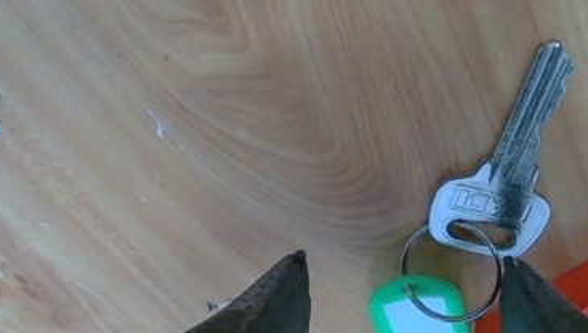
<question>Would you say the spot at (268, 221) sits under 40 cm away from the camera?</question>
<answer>yes</answer>
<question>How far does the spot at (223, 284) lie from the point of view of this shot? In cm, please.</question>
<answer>It's roughly 18.2 cm from the lens.</answer>
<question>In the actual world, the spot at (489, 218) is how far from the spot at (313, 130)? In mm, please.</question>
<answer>Around 42 mm.</answer>
